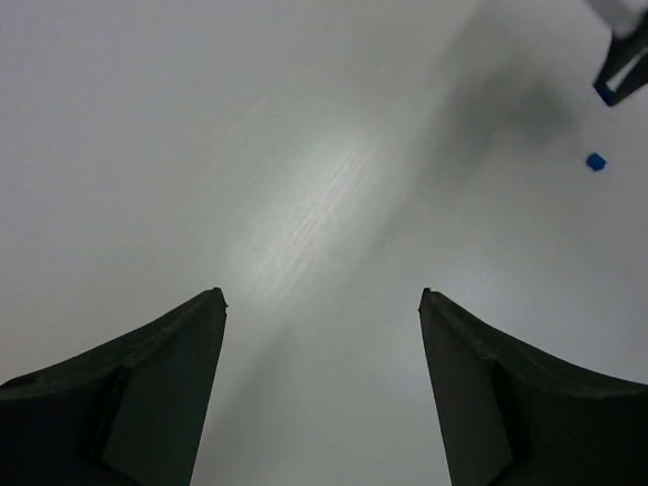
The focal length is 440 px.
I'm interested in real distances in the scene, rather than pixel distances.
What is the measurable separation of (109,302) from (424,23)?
0.346m

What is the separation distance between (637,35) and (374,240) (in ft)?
0.685

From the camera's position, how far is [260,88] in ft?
1.127

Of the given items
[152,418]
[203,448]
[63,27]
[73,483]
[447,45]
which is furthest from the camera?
[447,45]

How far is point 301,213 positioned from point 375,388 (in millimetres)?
142

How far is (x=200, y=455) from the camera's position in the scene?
11.40 inches

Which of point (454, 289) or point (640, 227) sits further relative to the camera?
point (640, 227)

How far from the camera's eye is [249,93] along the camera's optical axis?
34.1 centimetres

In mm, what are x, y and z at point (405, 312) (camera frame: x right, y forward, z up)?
(64, 339, -54)

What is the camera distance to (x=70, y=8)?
0.321m

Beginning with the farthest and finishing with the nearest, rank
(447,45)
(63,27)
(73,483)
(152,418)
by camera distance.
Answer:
1. (447,45)
2. (63,27)
3. (152,418)
4. (73,483)

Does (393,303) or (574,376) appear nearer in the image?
(574,376)

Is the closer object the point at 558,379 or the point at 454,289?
the point at 558,379

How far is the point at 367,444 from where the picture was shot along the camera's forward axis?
315 mm

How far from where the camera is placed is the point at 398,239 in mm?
348

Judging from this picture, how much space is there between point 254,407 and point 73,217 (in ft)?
0.584

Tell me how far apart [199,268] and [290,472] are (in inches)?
6.11

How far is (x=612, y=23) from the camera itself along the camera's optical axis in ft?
0.812

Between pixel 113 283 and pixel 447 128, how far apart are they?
0.954ft

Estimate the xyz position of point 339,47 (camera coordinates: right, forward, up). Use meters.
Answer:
(0.013, 0.366, 0.164)

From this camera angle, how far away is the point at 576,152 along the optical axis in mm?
405

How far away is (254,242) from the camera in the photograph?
32.2 centimetres

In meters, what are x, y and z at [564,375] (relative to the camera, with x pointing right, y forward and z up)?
(0.042, 0.074, -0.023)
